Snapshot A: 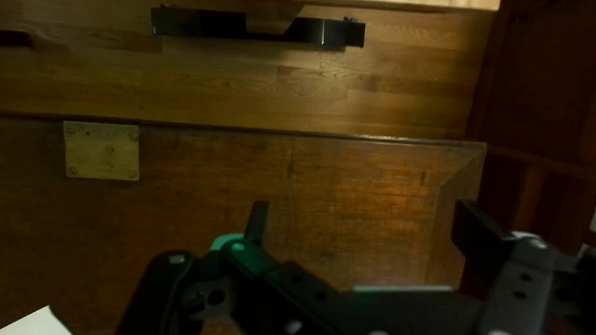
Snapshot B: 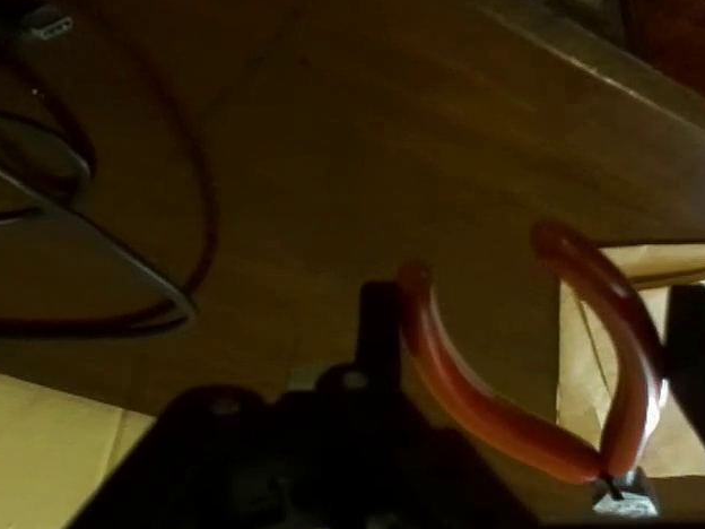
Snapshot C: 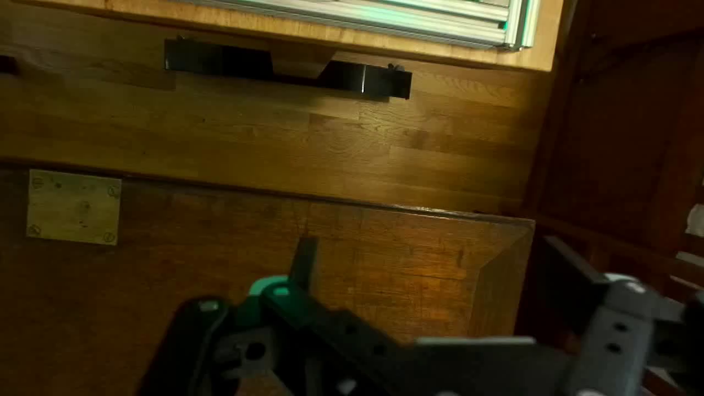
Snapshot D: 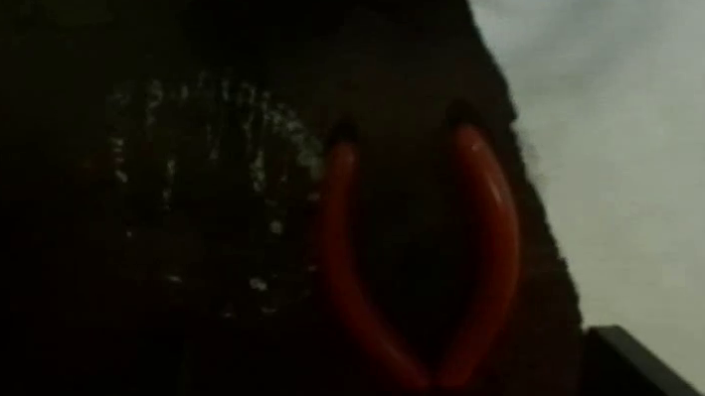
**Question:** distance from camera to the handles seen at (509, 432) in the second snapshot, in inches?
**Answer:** 6.6 in

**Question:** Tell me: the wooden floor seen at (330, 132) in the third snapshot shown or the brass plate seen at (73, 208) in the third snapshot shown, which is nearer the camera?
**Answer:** the brass plate

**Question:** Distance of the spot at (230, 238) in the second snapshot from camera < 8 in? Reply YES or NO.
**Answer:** NO

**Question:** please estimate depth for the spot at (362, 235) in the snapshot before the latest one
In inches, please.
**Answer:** 17.4 in

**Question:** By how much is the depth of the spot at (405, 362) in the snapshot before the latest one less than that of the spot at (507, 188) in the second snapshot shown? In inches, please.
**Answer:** 6.8 in

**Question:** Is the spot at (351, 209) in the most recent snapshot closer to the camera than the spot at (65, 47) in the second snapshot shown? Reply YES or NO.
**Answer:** YES

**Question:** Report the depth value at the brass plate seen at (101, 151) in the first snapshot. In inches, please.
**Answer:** 15.6 in

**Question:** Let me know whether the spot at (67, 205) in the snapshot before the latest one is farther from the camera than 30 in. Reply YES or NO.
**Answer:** NO

